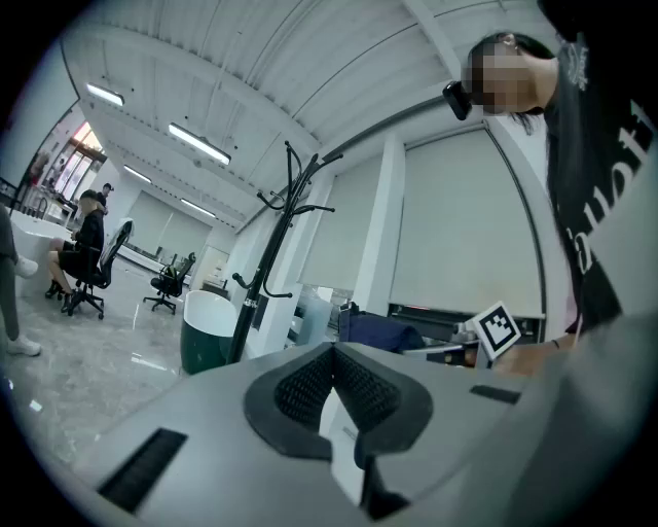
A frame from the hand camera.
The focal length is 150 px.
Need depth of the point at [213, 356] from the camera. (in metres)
1.154 m

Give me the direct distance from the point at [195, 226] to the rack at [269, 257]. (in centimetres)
584.0 cm

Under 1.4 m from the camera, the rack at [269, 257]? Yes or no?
Yes

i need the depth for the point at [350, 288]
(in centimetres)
101.4 cm

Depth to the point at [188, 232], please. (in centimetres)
408.9 cm

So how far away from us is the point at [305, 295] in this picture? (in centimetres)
181.6 cm

